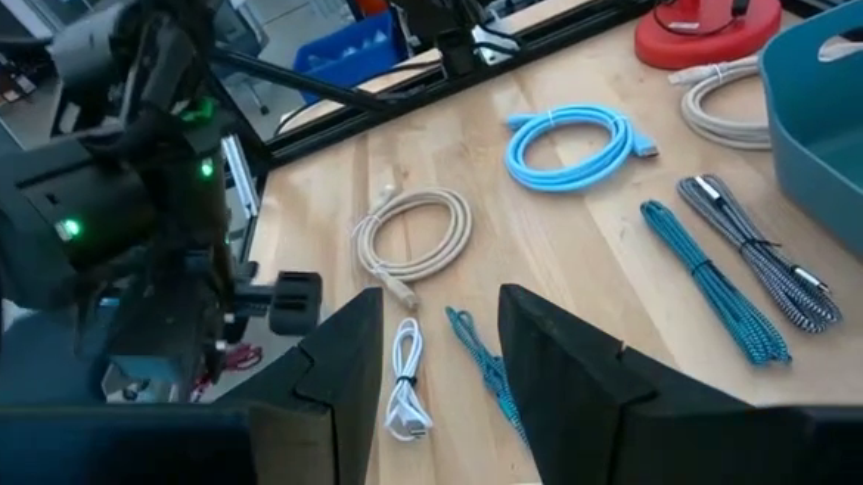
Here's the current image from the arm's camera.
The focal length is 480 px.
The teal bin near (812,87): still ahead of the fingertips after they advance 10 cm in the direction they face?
Yes.

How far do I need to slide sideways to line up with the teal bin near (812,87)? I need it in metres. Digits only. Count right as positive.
0.318

